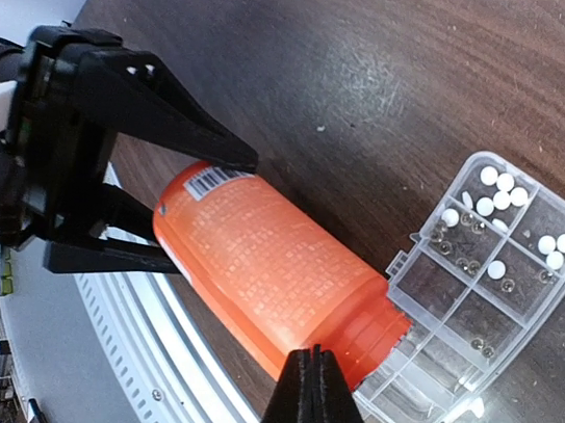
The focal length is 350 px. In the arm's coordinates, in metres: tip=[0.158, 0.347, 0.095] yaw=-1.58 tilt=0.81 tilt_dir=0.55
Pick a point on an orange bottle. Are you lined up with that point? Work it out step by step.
Orange bottle: pixel (281, 282)
Going straight down, the gripper lands at: (390, 320)
Gap right in the picture ≈ -0.010 m
Gap up in the picture ≈ 0.024 m
Picture right, in the arm's axes = (cos(yaw), sin(yaw)) = (cos(-1.58), sin(-1.58)) = (-0.009, -1.000)
Picture up, in the arm's axes = (-sin(yaw), cos(yaw)) = (1.000, -0.009)
Move = gap right × picture right + gap up × picture up = -0.010 × (-0.009, -1.000) + 0.024 × (1.000, -0.009) = (0.024, 0.010) m
Goal = tip + move = (0.158, 0.347) + (0.024, 0.010) = (0.182, 0.357) m
Length of the move = √(0.024² + 0.010²) = 0.026 m
Lined up (within 0.02 m)? 0.026 ≥ 0.02, so no
